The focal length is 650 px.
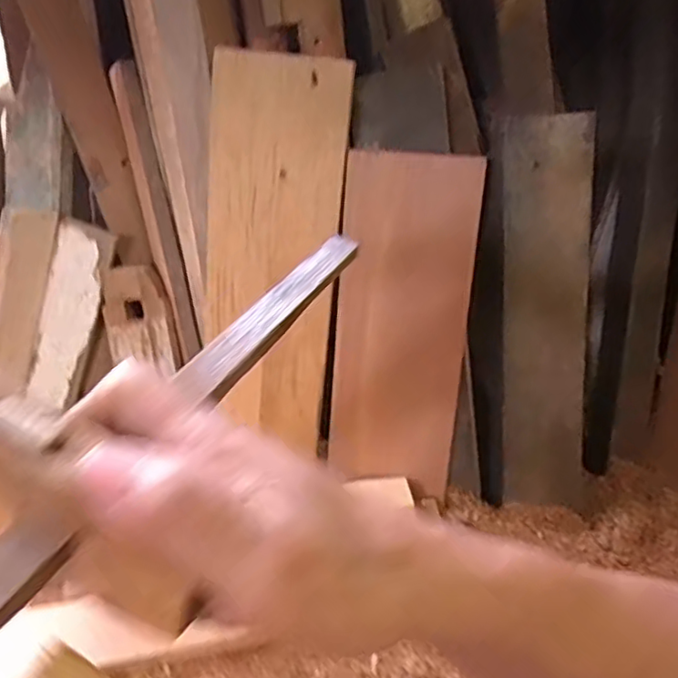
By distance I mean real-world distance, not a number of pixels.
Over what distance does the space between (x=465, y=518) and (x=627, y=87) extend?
2.717 ft

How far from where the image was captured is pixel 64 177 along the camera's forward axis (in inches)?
47.22

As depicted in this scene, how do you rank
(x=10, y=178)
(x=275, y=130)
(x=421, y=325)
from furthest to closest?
(x=10, y=178) > (x=421, y=325) > (x=275, y=130)

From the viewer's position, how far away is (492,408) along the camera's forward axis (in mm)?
1163

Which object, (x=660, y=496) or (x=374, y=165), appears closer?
(x=374, y=165)

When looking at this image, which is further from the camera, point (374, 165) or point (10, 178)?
point (10, 178)

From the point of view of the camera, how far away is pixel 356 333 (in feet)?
3.54

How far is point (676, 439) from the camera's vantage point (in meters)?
1.28

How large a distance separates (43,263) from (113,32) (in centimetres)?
44.1

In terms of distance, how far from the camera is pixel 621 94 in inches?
46.93

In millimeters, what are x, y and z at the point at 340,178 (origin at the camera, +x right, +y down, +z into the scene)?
(2, -246, 988)

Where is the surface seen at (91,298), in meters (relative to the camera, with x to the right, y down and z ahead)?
(-0.490, -0.080, 1.281)

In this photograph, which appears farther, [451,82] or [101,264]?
[101,264]

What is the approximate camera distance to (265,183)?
99.6 centimetres

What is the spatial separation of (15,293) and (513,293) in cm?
92.1

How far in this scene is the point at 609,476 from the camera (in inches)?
49.89

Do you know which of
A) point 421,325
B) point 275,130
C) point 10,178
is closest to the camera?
point 275,130

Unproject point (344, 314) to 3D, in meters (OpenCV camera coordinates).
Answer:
(0.008, -0.040, 1.067)

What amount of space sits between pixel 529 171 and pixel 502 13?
0.27 m

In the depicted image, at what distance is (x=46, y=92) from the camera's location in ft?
3.79

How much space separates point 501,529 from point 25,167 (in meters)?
1.08

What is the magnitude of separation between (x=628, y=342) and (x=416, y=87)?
0.65m

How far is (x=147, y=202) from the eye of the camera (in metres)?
1.22
